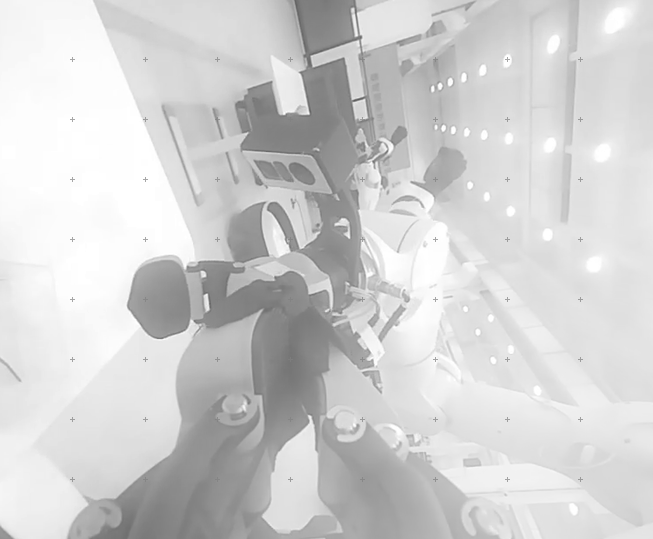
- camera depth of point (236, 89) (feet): 10
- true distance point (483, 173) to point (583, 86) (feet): 6
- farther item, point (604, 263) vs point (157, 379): point (604, 263)
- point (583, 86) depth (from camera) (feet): 18
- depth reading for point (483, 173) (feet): 23
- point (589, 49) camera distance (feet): 17
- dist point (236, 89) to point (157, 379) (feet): 8
